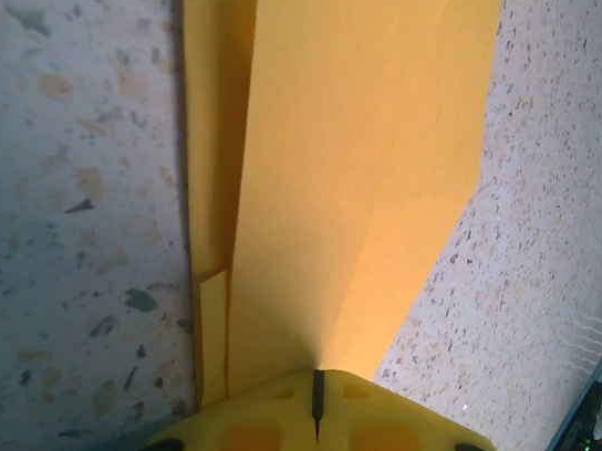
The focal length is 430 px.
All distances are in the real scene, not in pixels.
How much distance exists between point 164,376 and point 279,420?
0.020 meters

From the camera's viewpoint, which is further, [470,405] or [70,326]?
[470,405]

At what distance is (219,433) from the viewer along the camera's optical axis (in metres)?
0.066

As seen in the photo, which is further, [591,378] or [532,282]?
[591,378]

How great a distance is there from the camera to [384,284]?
0.106 metres

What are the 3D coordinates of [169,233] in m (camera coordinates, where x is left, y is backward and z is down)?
(0.019, -0.063, 0.001)

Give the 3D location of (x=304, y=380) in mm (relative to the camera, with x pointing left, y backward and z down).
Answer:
(-1, -83, 30)

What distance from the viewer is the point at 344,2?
0.071 m

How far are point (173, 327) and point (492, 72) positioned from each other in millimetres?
108

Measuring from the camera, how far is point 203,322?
2.69 inches

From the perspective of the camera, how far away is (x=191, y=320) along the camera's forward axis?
69mm

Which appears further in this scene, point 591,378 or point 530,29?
point 591,378

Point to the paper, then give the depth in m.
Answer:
(367, 159), 0.087 m

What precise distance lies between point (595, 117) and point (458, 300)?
0.134m

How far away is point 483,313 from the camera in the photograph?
15.9 centimetres

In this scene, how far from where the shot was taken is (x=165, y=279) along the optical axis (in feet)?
0.210

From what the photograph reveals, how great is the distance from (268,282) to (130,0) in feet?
0.152

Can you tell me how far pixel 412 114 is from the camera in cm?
9.6
